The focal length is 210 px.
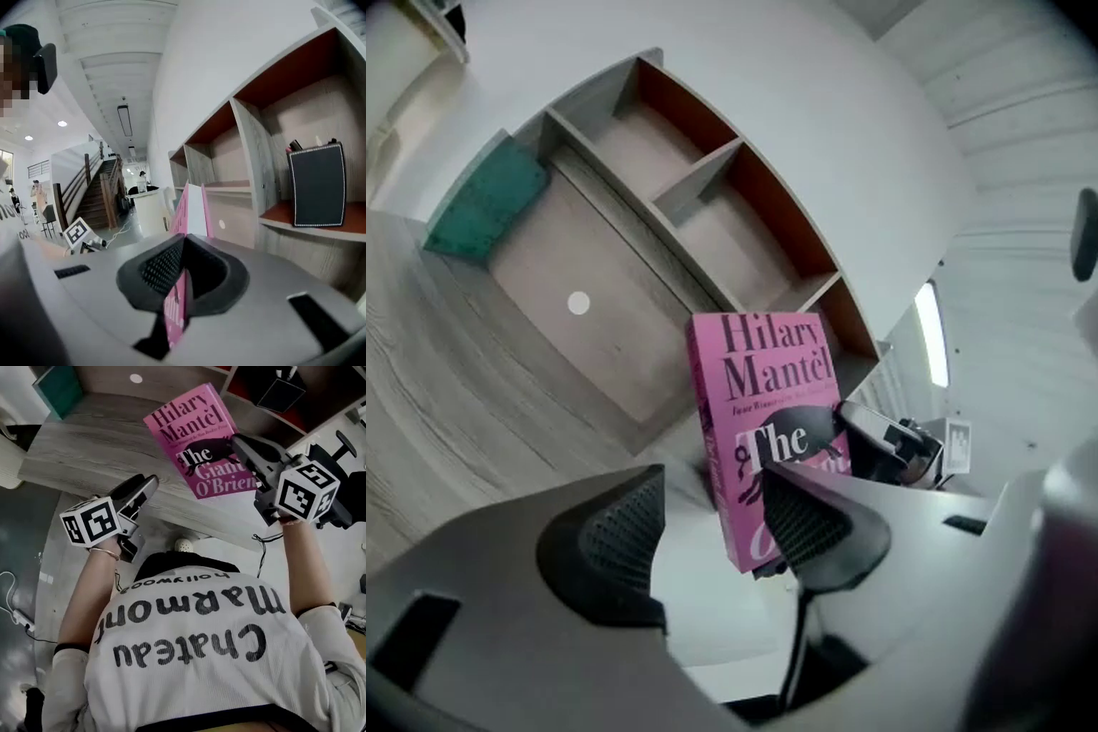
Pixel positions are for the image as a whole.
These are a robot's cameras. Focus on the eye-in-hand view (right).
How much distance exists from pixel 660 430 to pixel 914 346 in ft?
10.17

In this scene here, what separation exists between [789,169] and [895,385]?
376.6 cm

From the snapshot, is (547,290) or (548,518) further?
(547,290)

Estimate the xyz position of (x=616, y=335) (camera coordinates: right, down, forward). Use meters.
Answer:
(-0.248, -0.067, 0.426)

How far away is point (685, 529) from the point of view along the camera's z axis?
1.041ft

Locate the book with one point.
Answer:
[774, 429]

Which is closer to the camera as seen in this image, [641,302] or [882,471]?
[882,471]

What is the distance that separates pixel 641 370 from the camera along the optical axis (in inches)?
18.22

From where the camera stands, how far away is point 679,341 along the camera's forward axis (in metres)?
0.47

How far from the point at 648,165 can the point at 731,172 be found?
0.591ft

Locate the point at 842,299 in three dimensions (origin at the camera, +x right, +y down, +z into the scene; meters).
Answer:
(0.248, -0.147, 0.446)

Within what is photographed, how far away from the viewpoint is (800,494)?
6.6cm

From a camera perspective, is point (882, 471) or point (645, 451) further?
point (645, 451)

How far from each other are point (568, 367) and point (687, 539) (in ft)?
1.33

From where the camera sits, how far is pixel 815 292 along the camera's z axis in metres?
0.39

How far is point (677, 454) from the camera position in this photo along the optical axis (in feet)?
1.74

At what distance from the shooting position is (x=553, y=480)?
0.20 metres

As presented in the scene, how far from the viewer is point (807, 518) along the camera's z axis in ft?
0.21
